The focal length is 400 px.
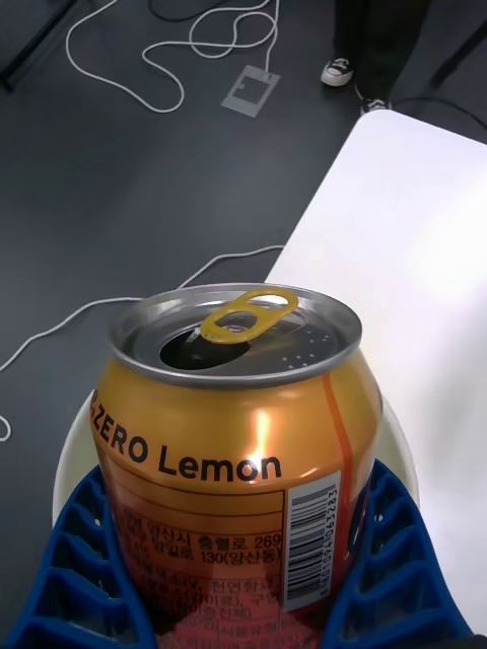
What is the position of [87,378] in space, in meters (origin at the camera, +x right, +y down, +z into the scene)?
(-0.490, 0.166, 1.263)

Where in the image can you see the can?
[239, 447]

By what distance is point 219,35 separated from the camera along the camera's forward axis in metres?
1.691

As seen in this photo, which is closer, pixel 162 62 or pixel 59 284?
pixel 59 284

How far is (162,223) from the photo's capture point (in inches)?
55.82

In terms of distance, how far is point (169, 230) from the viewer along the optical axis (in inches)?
55.37

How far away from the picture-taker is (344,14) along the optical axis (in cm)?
133.9

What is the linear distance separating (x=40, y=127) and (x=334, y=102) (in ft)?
3.881

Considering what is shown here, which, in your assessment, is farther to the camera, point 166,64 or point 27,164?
point 166,64

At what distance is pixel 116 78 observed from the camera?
1660mm

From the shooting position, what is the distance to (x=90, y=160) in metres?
1.537

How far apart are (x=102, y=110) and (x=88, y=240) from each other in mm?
609

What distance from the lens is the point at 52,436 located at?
1.217 metres

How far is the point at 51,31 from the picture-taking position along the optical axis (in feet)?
5.837

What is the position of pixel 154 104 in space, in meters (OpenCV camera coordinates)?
(-0.352, -0.896, 1.597)

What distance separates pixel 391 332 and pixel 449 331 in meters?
0.071

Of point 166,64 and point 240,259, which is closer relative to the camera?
point 240,259

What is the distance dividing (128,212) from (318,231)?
108.1 centimetres
